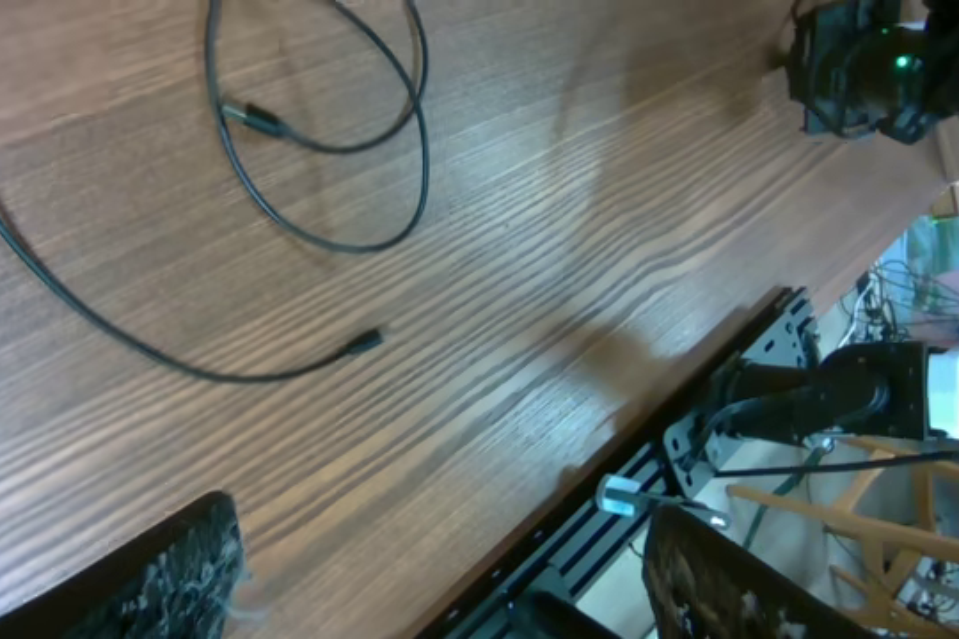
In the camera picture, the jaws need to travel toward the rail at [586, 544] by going down.
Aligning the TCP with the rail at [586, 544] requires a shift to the right.
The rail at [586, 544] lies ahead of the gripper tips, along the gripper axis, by 0.232 metres.
